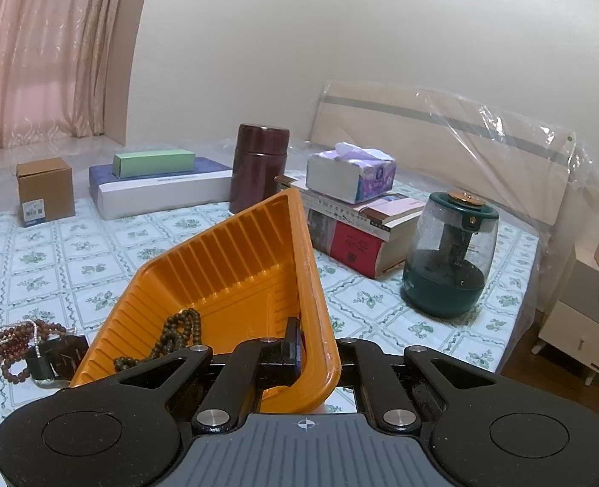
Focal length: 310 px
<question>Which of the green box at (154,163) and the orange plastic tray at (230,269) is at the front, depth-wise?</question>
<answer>The orange plastic tray is closer to the camera.</answer>
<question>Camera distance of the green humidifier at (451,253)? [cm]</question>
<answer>37.5 cm, roughly.</answer>
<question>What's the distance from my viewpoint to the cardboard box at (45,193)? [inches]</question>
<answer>Roughly 18.3 in from the viewpoint.</answer>
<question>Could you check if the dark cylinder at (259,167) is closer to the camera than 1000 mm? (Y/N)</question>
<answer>Y</answer>
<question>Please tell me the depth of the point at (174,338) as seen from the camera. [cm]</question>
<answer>Maybe 25.9 cm.</answer>
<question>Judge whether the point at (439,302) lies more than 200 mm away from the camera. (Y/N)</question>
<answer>Y</answer>
